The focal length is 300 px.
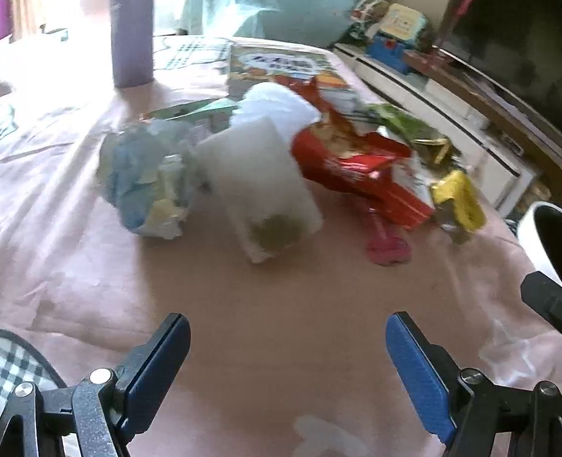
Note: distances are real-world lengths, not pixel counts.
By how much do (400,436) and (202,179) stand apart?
6.98 inches

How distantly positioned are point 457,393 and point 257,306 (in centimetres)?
11.9

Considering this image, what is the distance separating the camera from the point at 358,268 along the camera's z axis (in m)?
0.195

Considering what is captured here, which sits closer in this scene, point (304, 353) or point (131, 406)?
point (131, 406)

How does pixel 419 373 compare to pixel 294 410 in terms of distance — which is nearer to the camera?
pixel 419 373

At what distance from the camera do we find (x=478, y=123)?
3.108 feet

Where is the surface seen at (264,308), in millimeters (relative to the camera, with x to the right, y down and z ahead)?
(-9, 45, 165)

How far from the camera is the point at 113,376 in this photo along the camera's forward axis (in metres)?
0.067

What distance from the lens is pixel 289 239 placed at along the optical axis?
17.4 centimetres

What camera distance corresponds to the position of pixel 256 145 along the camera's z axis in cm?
16.6

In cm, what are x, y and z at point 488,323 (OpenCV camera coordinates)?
(15.5, 7.0, 17.7)

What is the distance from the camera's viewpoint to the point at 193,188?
0.525 ft

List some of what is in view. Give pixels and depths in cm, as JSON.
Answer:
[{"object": "pink blanket", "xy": [300, 384], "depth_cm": 13.8}]

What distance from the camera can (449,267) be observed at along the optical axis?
8.21 inches

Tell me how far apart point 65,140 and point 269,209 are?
9.25 inches

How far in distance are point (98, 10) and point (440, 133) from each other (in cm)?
364.1

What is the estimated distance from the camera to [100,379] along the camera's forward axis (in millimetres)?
65

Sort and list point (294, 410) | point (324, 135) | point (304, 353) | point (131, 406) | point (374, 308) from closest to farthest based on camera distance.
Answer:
point (131, 406), point (294, 410), point (304, 353), point (374, 308), point (324, 135)
